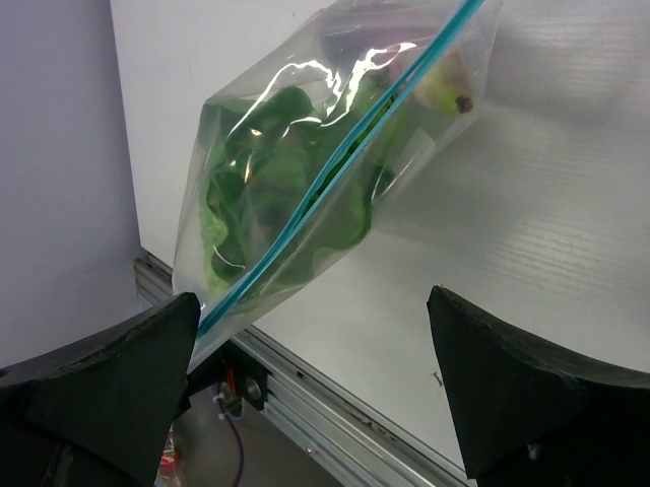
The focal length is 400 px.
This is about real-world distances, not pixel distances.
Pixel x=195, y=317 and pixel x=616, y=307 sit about 0.221 metres from each other.
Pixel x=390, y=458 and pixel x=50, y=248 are 0.595 metres apart.
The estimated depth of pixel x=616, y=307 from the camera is 0.220 metres.
